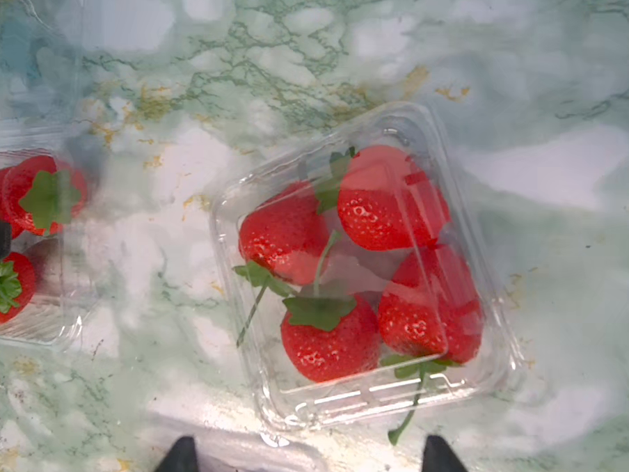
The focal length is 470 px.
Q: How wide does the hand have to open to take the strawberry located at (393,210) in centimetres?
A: 4.0
